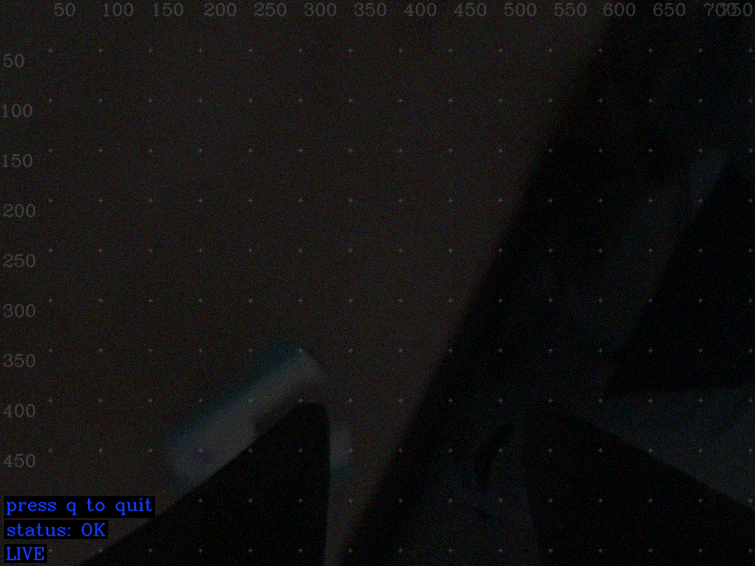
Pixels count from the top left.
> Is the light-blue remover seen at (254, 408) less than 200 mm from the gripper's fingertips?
Yes
